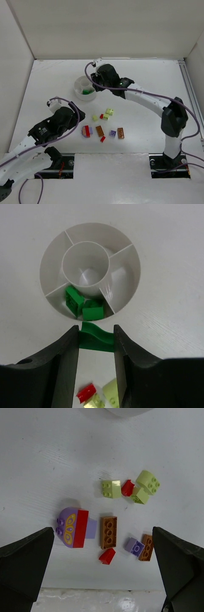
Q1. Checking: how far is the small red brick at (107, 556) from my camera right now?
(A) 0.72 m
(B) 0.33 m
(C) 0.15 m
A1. B

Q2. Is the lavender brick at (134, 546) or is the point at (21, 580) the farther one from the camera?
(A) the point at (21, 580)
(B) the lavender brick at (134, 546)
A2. B

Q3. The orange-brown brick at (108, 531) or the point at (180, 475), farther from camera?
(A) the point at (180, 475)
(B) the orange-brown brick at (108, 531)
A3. A

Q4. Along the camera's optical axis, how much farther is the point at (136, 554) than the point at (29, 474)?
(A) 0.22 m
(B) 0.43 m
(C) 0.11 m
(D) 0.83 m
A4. C

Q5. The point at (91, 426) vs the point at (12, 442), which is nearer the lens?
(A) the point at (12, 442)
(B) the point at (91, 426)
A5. A

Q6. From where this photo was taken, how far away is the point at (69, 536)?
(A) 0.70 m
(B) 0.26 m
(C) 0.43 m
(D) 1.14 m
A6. B

